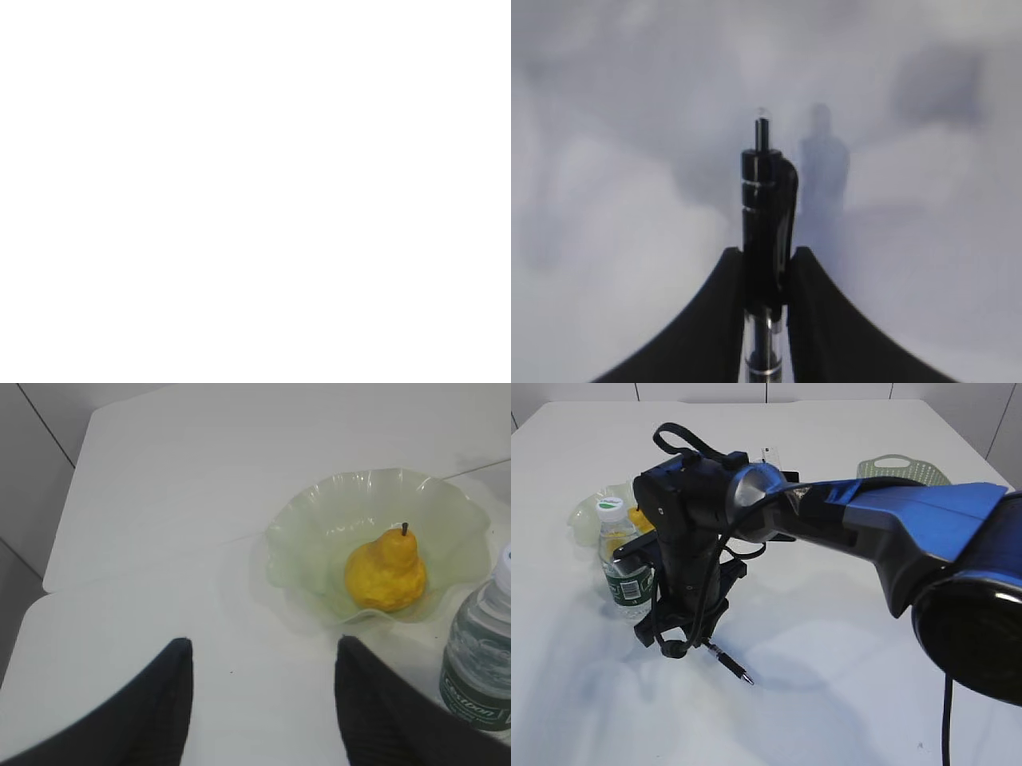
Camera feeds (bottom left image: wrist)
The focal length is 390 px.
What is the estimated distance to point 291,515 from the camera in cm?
45.5

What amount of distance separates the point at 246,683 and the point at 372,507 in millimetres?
252

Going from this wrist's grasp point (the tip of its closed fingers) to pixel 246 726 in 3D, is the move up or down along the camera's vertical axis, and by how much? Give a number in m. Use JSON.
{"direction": "down", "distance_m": 0.113}

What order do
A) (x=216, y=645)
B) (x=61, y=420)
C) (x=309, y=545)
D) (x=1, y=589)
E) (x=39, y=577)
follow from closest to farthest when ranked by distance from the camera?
1. (x=216, y=645)
2. (x=309, y=545)
3. (x=61, y=420)
4. (x=1, y=589)
5. (x=39, y=577)

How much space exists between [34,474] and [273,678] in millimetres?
932

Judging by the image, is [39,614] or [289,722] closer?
[289,722]

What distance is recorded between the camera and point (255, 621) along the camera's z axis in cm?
42.1

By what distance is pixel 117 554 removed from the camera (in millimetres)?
556

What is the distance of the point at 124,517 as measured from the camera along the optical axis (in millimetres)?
614

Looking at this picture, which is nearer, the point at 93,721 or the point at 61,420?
the point at 93,721

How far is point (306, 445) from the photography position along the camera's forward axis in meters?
0.631

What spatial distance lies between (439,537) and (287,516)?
0.165 m

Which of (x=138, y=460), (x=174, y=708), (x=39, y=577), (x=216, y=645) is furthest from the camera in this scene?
(x=39, y=577)

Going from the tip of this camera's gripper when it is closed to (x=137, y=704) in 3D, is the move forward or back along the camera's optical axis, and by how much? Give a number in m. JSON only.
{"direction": "back", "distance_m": 0.040}

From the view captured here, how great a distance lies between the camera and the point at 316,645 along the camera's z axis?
0.385 metres

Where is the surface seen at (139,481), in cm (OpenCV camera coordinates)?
(-19.8, -13.8, 67.5)

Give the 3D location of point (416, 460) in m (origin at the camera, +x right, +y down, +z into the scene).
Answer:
(0.220, -0.139, 0.544)

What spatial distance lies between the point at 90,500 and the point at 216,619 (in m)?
0.375

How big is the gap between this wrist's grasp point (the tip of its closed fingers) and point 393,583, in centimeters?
26.0

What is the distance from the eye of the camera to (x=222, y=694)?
37.4cm

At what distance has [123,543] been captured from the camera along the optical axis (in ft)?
1.869

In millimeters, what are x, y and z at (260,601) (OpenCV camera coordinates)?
(5, 44, 438)

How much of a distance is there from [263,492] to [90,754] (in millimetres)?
531

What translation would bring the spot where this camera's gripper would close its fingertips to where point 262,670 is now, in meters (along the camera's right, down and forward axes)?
(0.004, 0.073, 0.260)

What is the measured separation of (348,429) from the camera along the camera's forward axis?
63.4cm

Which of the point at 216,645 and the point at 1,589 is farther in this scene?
the point at 1,589

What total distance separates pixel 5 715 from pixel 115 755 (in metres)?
0.452
